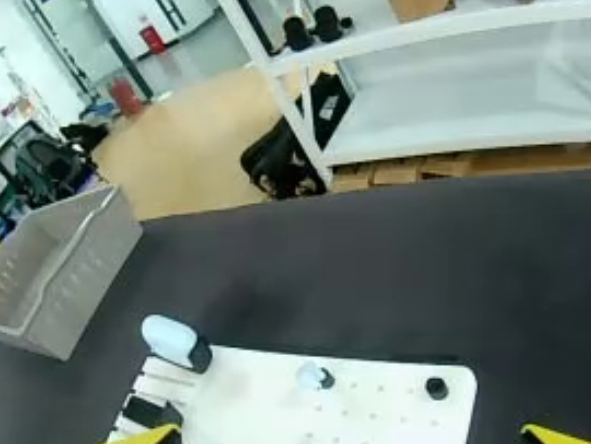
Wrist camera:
Give an estimate of the distance between the grey box seen at (53, 272) and the spot at pixel (18, 246). A rough figure will do. About 324 millimetres.
Is it the case that the spot at pixel (524, 84) lies farther from the camera than the grey box seen at (53, 272)? Yep.
Find which of the spot at pixel (482, 410) and the spot at pixel (79, 176) lies farther from the camera. The spot at pixel (79, 176).
Quick one: depth of the spot at pixel (414, 390)? A rough figure will do. About 267 millimetres.
What's the z-distance of the spot at pixel (452, 235) from the camera? A rough figure will do. About 358 millimetres.
How far away from the viewer does the spot at pixel (371, 36) sit? A rough figure will do. About 1311 millimetres.
What distance is the spot at pixel (18, 246) from the camera at? A rough figure will do. About 736 millimetres.
In three-dimensional space, how far apart are the spot at pixel (452, 235) and the spot at pixel (371, 36)? A rough figure will do. About 1118 millimetres.
